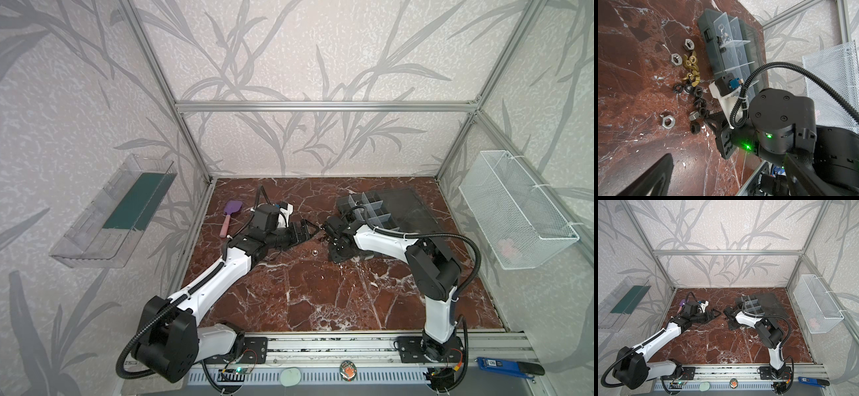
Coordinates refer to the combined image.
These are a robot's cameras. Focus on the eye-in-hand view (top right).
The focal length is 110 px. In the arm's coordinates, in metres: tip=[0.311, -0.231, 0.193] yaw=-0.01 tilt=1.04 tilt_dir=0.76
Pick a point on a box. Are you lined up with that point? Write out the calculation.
Box: at (709, 33)
Where the gripper would land if lowered straight down: (653, 138)
Error right in the picture ≈ 0.089 m
Error up in the picture ≈ 0.239 m
Picture right, in the arm's axes = (cos(yaw), sin(yaw)) = (cos(-0.01), sin(-0.01)) = (1.000, -0.010)
Picture up, in the arm's axes = (-sin(yaw), cos(yaw)) = (0.010, 1.000)
Move = error right × picture right + error up × picture up = 0.089 × (1.000, -0.010) + 0.239 × (0.010, 1.000) = (0.091, 0.238) m
Goal = tip + move = (0.311, -0.231) + (0.091, 0.238) = (0.402, 0.007) m
Length of the move = √(0.091² + 0.238²) = 0.255 m
Lined up (within 0.02 m)? 0.255 ≥ 0.02, so no
